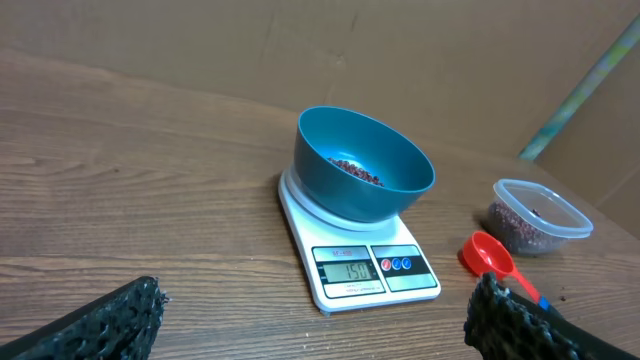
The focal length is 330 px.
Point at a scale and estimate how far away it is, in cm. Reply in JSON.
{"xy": [367, 268], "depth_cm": 33.3}
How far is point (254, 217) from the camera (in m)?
0.359
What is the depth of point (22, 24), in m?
0.438
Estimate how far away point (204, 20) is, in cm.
50.4
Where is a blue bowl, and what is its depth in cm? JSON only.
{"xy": [341, 135], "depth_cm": 44.1}
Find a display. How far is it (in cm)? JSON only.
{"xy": [347, 271], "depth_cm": 32.0}
